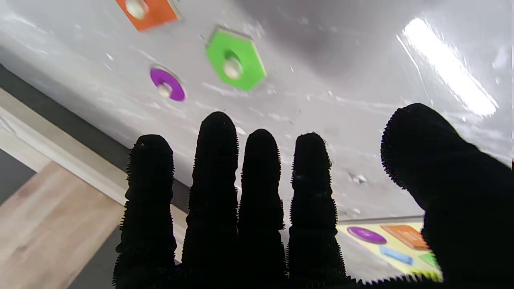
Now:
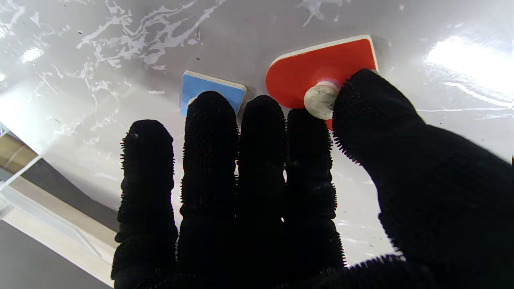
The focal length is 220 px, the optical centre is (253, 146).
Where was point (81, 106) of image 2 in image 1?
out of view
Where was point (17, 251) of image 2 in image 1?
out of view
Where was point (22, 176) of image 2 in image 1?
out of view
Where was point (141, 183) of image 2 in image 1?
on the gripper
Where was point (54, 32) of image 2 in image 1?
out of view
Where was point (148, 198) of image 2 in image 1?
on the gripper
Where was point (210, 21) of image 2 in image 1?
out of view
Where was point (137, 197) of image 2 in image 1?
on the gripper
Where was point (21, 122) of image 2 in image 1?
out of view
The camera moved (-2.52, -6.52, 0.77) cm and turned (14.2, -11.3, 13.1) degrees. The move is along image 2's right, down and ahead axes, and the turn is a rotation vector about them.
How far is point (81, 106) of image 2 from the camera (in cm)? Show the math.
Match in image 1: out of view, so can't triangulate
Depth ≈ 19.0 cm
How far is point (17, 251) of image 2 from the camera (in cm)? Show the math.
Match in image 1: out of view, so can't triangulate
Depth ≈ 49.9 cm
